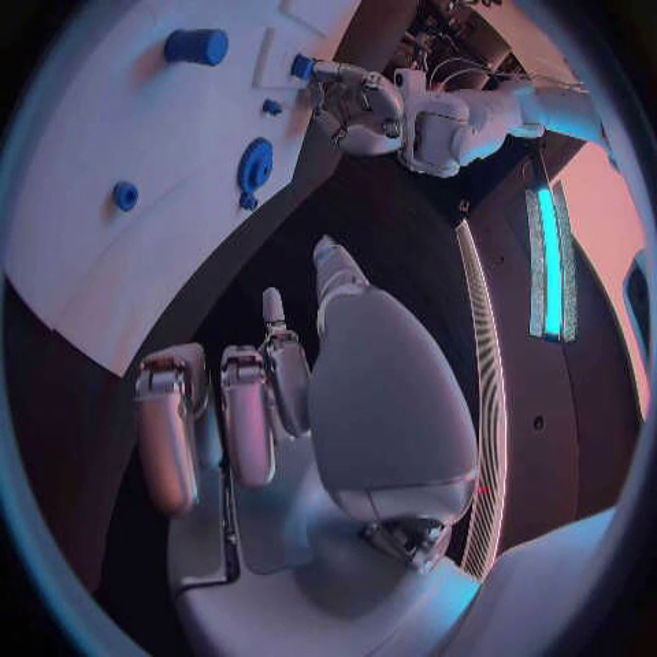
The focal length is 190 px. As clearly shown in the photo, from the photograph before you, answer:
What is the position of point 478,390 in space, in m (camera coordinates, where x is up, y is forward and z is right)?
(-0.406, 1.148, 1.251)

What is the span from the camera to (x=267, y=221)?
14.45 inches

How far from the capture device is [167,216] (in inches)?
4.54

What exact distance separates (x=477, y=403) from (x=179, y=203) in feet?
5.721

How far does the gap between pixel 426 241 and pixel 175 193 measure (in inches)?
73.38

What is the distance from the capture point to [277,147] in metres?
0.219

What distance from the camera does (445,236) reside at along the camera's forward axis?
71.37 inches

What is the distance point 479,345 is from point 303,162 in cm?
173.6

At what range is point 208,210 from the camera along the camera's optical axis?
16.8cm

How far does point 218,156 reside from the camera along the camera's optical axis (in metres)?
0.133

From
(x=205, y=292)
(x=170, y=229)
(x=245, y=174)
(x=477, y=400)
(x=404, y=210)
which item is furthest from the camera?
(x=404, y=210)

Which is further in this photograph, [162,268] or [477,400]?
[477,400]

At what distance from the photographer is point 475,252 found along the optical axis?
1659 mm

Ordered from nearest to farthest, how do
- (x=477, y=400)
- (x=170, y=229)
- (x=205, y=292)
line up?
(x=170, y=229)
(x=205, y=292)
(x=477, y=400)

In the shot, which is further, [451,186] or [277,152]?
[451,186]

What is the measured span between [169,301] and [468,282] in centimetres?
230.4

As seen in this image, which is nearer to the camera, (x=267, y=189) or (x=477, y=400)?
(x=267, y=189)

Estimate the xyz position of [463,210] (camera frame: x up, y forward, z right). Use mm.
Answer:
(1372, 2006, 2022)

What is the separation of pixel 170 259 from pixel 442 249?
6.943ft

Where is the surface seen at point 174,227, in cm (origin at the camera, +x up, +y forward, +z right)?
(7.6, 13.1, -14.1)

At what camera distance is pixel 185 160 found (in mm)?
100

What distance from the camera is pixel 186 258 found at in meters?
0.172

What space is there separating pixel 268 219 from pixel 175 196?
27.9 centimetres
